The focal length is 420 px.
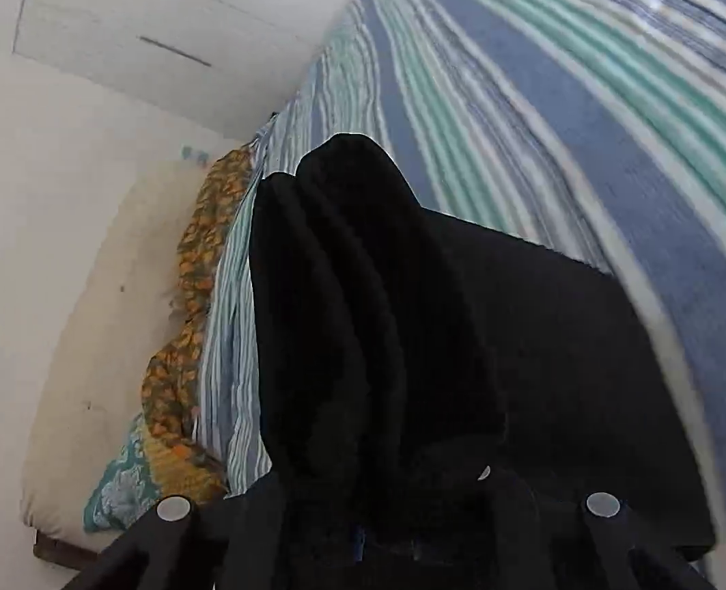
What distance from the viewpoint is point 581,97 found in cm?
29.9

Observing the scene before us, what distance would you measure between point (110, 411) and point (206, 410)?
1.378 ft

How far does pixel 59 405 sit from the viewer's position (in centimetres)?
100.6

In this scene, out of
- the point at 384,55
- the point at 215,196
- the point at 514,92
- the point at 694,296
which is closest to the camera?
the point at 694,296

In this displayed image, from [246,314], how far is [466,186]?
2.313ft

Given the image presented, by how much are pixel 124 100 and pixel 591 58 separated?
104.57 inches

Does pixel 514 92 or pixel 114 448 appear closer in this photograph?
pixel 514 92

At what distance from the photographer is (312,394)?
0.095 metres

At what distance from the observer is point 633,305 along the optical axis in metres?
0.216

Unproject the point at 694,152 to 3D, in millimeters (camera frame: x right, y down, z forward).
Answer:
(212, -90, 196)

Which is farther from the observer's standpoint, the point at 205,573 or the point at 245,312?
the point at 245,312

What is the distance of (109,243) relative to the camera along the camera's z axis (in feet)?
4.584

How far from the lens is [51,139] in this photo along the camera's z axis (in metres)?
1.637

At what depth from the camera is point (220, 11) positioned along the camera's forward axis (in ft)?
5.962

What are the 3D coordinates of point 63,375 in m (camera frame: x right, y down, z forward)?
(-0.945, 0.260, 1.064)

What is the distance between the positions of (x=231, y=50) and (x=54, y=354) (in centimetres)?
183.4

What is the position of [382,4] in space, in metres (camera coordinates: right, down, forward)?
(0.046, -0.819, 0.983)

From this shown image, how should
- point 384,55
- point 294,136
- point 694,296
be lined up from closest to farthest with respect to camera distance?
1. point 694,296
2. point 384,55
3. point 294,136

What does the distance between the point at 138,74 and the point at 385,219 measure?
2.709 metres

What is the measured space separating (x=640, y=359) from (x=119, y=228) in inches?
67.43

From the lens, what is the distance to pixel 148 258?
1.421 metres

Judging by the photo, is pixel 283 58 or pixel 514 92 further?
pixel 283 58

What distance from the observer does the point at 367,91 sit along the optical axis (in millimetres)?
830
